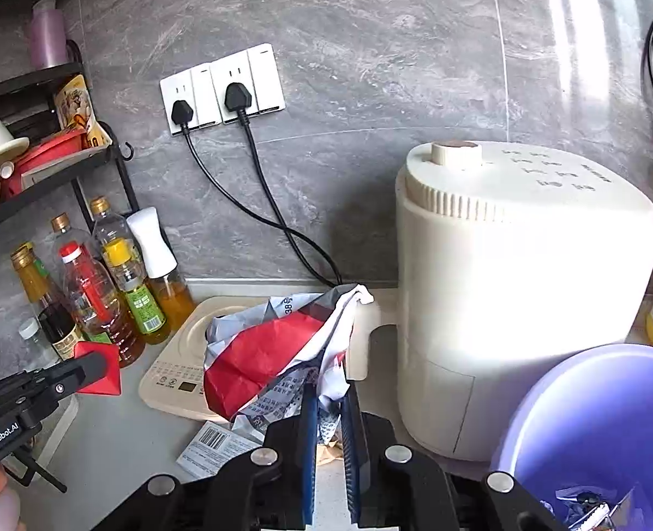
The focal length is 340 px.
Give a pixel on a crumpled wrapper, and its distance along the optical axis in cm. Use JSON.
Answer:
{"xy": [282, 362], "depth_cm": 11.2}

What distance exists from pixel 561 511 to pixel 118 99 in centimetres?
74.9

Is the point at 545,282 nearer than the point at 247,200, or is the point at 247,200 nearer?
the point at 545,282

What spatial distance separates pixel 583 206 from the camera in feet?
0.467

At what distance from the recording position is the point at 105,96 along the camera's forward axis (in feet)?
1.348

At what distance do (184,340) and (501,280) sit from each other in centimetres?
43.8

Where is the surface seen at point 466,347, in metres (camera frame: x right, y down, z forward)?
(0.090, 0.051, 0.197)

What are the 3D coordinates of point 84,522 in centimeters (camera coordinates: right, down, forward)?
(-28.7, 28.8, 22.3)

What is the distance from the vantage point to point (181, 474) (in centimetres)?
29.2

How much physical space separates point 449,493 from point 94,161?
1.793ft

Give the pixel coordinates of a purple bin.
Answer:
[642,422]

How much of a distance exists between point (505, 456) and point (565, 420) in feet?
0.289

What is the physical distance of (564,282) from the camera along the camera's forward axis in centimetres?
15.2

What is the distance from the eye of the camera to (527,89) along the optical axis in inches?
11.38

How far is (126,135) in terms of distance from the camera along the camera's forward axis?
0.444 metres

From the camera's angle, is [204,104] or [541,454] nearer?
[541,454]

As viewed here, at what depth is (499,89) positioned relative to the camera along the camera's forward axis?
301mm

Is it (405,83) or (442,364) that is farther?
(405,83)

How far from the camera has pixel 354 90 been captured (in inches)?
13.74
